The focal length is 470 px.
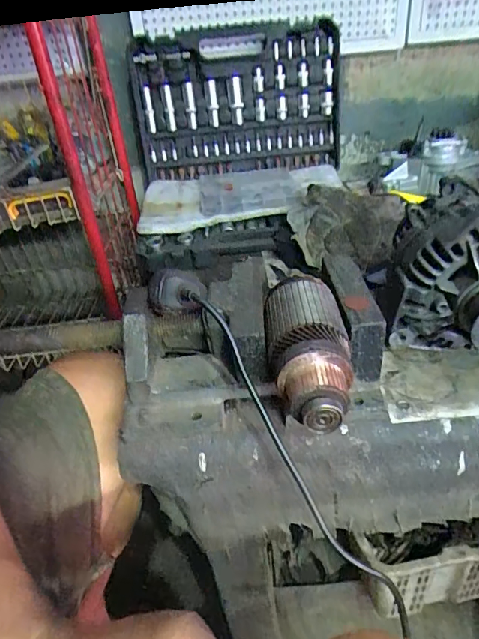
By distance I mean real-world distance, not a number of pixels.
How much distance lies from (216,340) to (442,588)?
1.784 ft

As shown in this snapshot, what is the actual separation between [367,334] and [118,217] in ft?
2.313

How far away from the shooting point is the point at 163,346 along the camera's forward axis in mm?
520

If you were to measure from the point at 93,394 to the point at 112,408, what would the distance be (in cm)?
2.6

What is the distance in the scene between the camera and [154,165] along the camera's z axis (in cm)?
90.5

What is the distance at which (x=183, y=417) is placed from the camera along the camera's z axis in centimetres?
45.4

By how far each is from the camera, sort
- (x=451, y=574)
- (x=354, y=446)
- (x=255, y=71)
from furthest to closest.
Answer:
(x=255, y=71) > (x=451, y=574) > (x=354, y=446)

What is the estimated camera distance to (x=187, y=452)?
0.445m

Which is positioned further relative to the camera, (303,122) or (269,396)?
(303,122)

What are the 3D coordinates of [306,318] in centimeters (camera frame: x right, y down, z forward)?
(5.8, -0.1, 40.5)

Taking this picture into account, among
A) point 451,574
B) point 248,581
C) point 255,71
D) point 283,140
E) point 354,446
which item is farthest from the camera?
point 283,140

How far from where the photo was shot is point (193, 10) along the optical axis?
2.680 feet

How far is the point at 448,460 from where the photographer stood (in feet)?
1.475

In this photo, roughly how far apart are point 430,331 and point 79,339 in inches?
14.50

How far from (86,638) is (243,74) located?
31.15 inches

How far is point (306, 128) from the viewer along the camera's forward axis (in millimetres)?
883

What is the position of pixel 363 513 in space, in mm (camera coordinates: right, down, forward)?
(129, 200, 482)

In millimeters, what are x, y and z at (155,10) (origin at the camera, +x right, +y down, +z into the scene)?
(-145, -533, 817)

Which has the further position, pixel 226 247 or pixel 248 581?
pixel 226 247

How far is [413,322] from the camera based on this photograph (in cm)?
48.7

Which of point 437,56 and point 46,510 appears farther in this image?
point 437,56

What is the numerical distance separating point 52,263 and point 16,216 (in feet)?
1.107

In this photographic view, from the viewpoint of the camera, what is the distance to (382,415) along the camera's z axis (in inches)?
17.39
